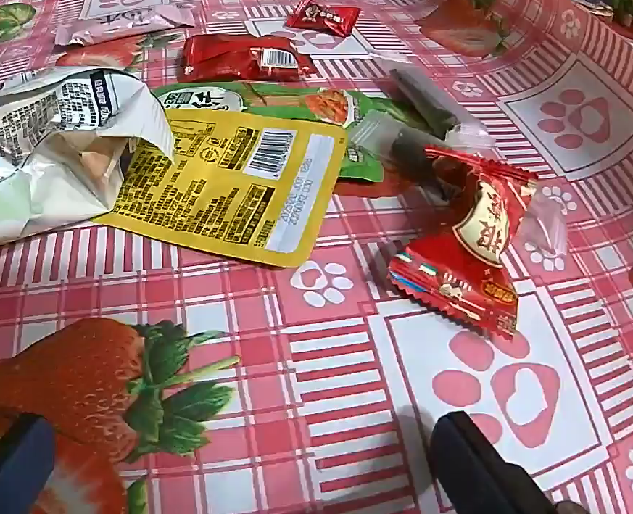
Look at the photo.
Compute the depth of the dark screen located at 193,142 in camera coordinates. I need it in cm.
This photo doesn't show any dark screen.
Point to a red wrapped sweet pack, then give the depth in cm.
470,246, 13 cm
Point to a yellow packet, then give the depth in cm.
238,180, 15 cm
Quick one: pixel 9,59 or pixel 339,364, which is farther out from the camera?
Pixel 9,59 is the more distant one.
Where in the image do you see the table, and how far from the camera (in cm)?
325,376, 12 cm
